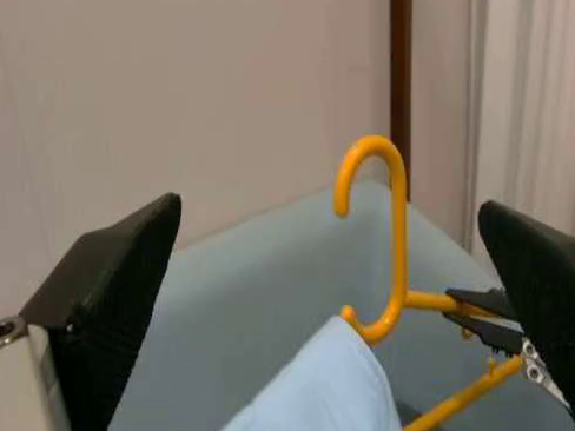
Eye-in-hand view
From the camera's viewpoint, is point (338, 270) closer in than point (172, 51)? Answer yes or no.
No
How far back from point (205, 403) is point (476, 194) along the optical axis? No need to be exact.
The gap is 553 mm.
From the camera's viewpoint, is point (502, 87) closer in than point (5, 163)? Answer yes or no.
No
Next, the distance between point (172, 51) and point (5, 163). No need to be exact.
265 mm
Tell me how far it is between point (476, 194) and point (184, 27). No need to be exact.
Around 943 mm, point to point.
